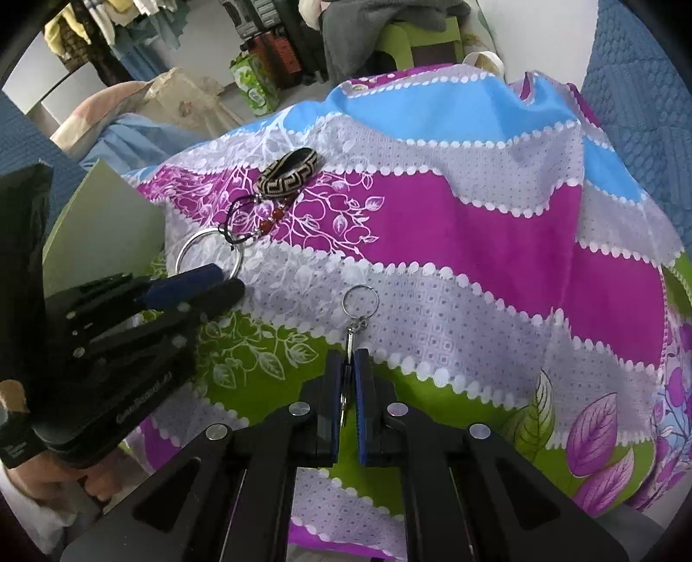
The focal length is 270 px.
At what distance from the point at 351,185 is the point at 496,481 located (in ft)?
0.564

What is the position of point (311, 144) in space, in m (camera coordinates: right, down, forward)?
(-0.026, -0.118, 0.193)

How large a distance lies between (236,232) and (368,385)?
14.8 centimetres

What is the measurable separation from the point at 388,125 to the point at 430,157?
52 millimetres

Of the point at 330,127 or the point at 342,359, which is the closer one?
the point at 342,359

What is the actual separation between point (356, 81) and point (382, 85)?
53 millimetres

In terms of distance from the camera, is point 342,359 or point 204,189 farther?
point 204,189

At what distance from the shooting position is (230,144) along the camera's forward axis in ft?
0.762

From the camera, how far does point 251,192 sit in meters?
0.194

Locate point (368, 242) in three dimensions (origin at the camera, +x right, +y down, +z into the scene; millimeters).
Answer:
(14, -27, 152)

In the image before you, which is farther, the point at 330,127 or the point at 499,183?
the point at 330,127

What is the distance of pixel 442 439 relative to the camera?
66 millimetres

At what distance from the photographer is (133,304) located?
4.91 inches

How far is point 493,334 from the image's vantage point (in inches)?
4.14

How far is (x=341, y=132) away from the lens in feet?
0.566

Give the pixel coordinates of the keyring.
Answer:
(359, 311)

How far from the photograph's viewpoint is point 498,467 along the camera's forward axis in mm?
50

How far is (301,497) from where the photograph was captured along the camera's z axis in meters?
0.101
